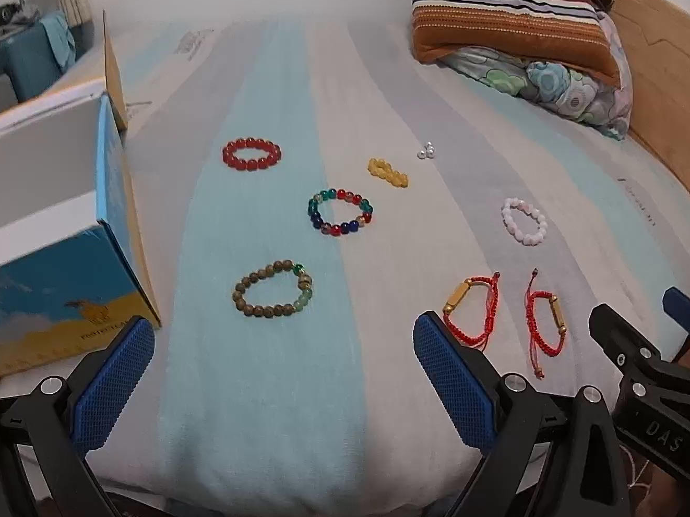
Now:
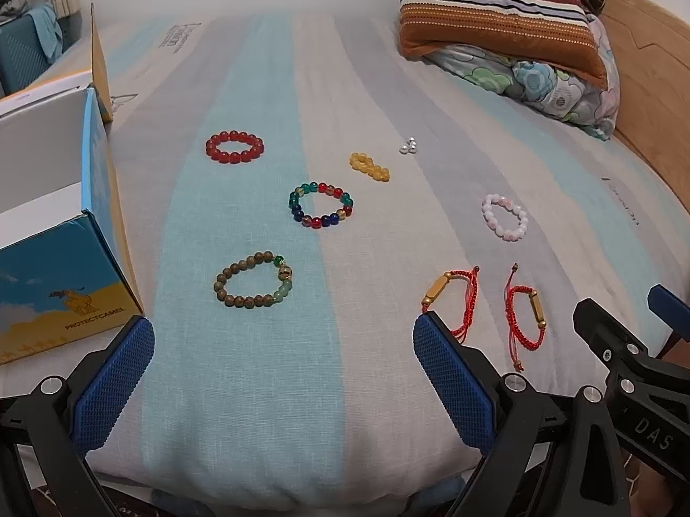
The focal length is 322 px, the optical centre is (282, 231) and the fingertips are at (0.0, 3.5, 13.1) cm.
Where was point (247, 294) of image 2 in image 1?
[266, 303]
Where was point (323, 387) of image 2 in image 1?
[345, 399]
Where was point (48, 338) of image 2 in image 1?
[64, 347]
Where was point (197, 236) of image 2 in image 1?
[215, 244]
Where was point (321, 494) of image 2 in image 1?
[339, 505]
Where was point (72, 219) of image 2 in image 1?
[87, 229]
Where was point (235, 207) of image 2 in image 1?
[253, 215]
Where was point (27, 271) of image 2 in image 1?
[42, 281]
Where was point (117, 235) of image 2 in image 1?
[133, 244]
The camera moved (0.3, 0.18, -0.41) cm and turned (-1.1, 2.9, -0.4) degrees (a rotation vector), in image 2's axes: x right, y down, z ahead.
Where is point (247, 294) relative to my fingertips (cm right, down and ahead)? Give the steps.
Match in image 1: (266, 303)
Lens distortion: small
With the camera's turn undone = (266, 303) rotated by (1.1, -2.9, 0.4) degrees = (249, 297)
Disparity in y = 297 - 294 = 3 px, too small to triangulate
Estimated depth ~ 26.1 cm
Right of the camera = (x - centre x) * depth / focal length = (247 - 282) * 26.1 / 322 = -2.8 cm
Down from the camera = (y - centre y) * depth / focal length = (294 - 231) * 26.1 / 322 = 5.1 cm
Offset = (right, down, depth) - fingertips = (-2.8, 5.1, 26.1) - (0.0, 3.5, 13.1) = (-2.8, 1.6, 13.0) cm
Would the fingertips close on that exact spot? no
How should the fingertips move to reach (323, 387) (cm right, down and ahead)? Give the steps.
Match in image 1: (345, 399)
Lens distortion: too large to triangulate
Estimated depth ~ 20.8 cm
Right of the camera ~ 2.9 cm
Down from the camera ~ 11.1 cm
Offset = (right, down, depth) - fingertips = (2.9, 11.1, 20.8) - (0.0, 3.5, 13.1) = (2.9, 7.6, 7.7) cm
Would the fingertips close on that exact spot? no
